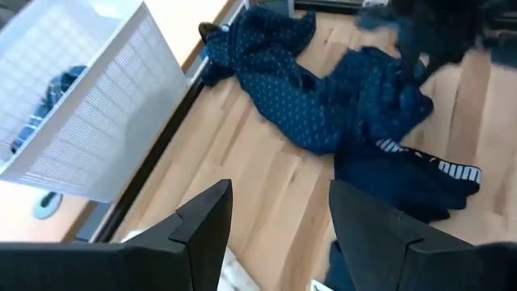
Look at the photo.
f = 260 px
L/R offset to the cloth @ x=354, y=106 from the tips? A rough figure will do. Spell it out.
Right by one hundred fifty-three millimetres
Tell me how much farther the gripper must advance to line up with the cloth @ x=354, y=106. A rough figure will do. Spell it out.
Three hundred fifty-nine millimetres
